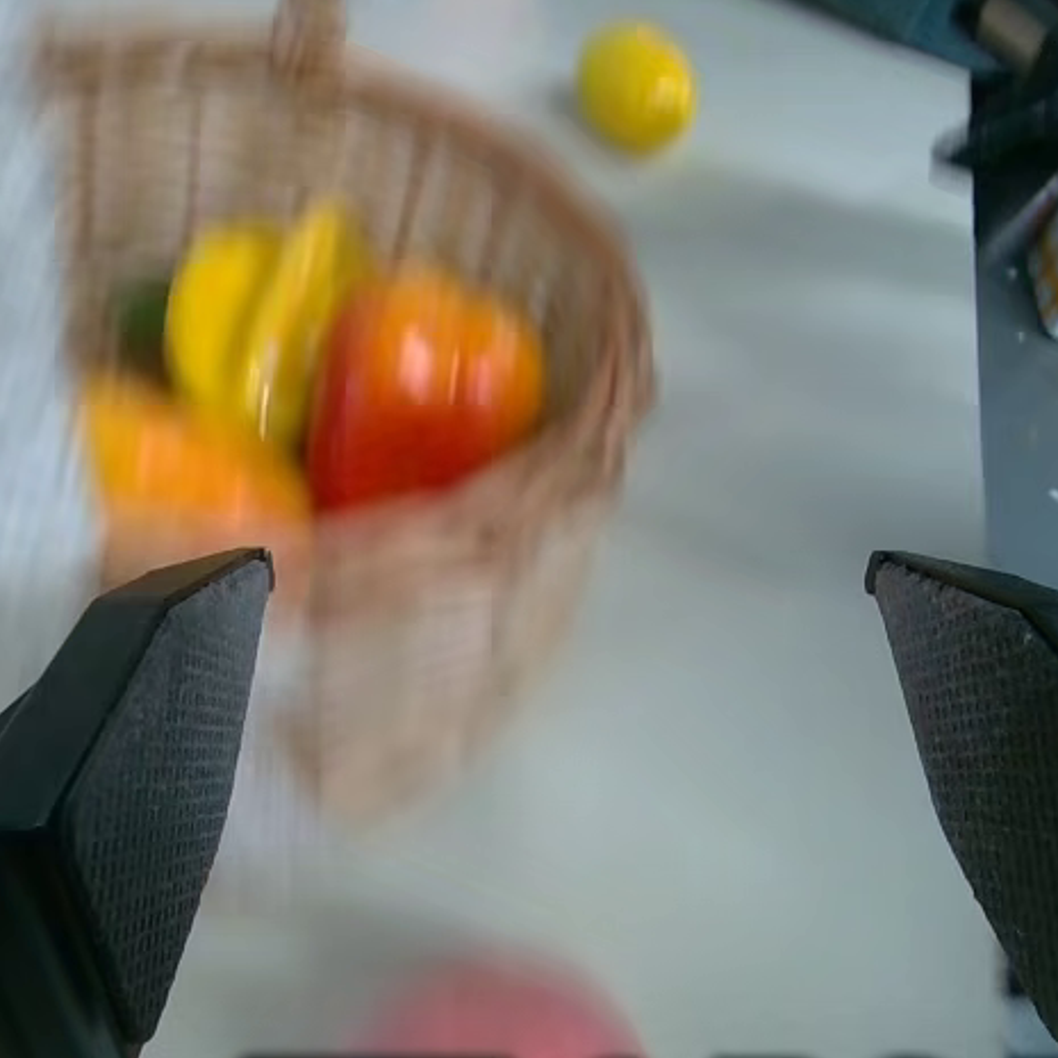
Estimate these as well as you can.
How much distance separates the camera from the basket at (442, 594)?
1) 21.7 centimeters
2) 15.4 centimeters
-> 2
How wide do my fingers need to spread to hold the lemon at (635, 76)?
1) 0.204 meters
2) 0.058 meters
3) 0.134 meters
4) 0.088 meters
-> 2
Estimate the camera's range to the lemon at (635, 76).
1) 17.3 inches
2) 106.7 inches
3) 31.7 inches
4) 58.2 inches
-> 1
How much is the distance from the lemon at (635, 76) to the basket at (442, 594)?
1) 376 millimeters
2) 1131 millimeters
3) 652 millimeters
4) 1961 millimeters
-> 1
